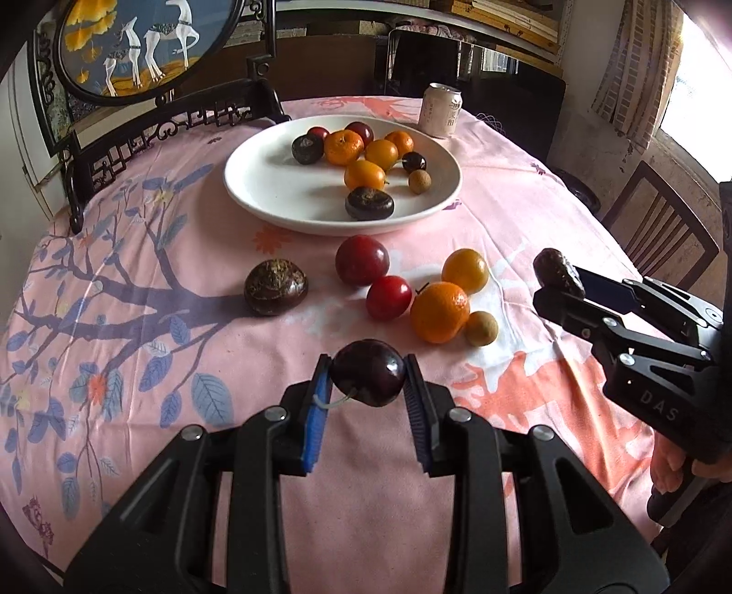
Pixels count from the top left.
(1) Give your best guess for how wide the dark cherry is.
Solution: Approx. 3.0 cm
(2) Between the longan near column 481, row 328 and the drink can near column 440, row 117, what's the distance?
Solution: Approx. 37.0 cm
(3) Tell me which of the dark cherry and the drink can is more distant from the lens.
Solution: The drink can
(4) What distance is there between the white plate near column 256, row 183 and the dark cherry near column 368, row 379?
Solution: Approx. 25.4 cm
